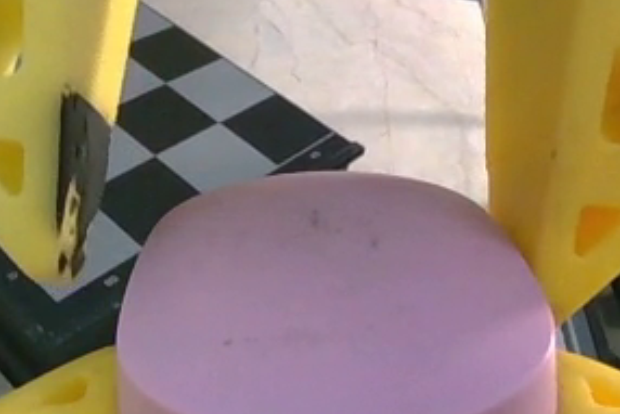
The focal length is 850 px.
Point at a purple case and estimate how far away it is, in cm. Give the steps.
Pixel: (337, 391)
Edge pixels: (120, 389), (556, 389)
Span in the image = 556 - 120 = 436 px
Actual span: about 3.5 cm
Distance = focal length * actual span / span in the image = 850 * 3.5 / 436 = 6.8 cm
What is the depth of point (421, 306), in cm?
7.4
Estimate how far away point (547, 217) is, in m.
0.09
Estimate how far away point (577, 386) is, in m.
0.08
